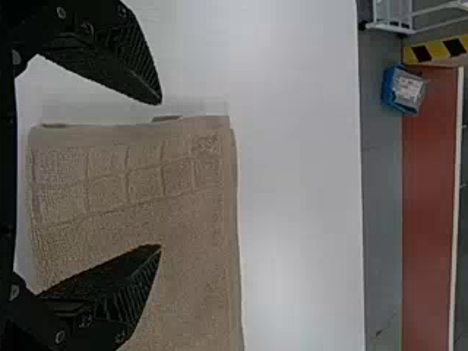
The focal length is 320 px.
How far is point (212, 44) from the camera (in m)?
0.30
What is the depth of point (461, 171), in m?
2.75
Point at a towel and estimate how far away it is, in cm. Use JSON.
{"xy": [192, 220], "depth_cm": 30.6}
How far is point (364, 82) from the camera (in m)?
1.77
